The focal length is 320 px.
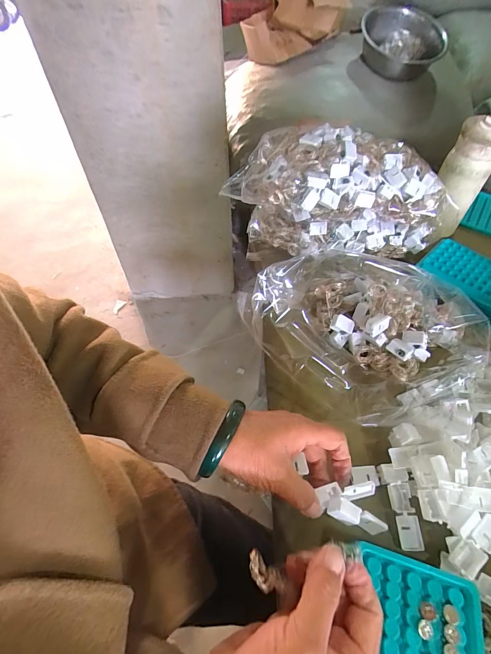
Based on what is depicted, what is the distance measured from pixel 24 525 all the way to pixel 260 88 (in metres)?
1.36

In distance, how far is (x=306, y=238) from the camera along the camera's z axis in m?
0.48

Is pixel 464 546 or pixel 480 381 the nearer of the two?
pixel 464 546

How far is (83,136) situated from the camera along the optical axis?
0.86 meters

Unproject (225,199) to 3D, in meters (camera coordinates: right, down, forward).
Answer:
(-0.062, -0.397, 1.006)

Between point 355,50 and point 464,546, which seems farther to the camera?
point 355,50

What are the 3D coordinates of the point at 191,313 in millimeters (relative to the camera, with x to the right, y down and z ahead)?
(-229, -59, 1380)

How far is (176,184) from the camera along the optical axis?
0.96 meters

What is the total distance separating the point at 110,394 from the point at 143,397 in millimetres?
27

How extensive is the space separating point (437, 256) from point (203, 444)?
418mm

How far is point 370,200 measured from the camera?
422 millimetres

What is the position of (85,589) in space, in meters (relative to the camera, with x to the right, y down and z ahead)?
(-0.084, 0.138, 0.170)

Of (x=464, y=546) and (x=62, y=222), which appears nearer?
(x=464, y=546)

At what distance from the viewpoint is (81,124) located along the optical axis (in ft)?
2.75

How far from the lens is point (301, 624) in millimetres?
185

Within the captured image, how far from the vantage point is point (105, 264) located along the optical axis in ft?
5.04

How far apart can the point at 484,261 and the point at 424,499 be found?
0.34 metres

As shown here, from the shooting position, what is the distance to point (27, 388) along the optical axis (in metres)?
0.17

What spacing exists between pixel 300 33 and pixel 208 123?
656 mm

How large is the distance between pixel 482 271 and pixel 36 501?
1.778 feet

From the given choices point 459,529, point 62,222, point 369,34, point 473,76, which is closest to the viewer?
point 459,529

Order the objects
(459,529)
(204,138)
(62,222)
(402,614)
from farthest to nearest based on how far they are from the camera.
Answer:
1. (62,222)
2. (204,138)
3. (459,529)
4. (402,614)

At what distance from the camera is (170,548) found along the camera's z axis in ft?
1.31
